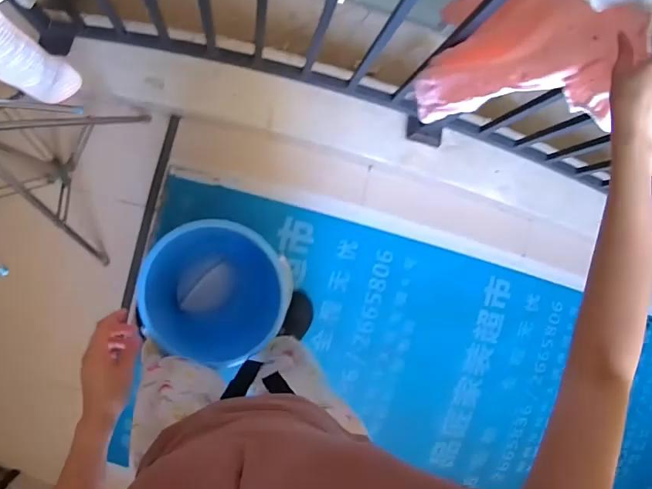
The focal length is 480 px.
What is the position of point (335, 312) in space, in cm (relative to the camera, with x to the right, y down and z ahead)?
(3.0, 19.4, 136.3)

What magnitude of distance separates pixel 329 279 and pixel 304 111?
47.2cm

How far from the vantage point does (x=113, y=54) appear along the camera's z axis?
1.13 m

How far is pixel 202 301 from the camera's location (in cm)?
120.6

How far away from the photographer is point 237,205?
1.31 m

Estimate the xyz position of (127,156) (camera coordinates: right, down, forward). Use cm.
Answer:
(-55.4, -25.3, 124.7)

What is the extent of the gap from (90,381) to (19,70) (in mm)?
519

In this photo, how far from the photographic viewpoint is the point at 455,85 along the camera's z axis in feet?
2.53

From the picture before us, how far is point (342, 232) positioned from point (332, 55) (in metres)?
0.51

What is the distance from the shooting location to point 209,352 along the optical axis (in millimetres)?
1095

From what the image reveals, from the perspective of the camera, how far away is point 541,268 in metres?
1.49

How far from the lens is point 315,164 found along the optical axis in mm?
1299

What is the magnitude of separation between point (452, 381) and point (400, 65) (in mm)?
1020

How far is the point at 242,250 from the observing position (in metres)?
1.29

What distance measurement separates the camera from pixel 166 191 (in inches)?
49.99

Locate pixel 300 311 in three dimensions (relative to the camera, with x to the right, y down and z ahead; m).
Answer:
(-0.070, 0.188, 1.342)
